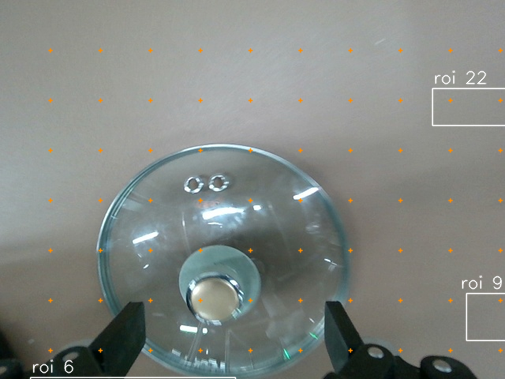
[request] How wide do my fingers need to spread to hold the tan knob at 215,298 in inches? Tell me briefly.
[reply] Around 1.7 inches across.
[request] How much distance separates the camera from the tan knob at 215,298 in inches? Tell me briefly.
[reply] 9.4 inches, roughly.
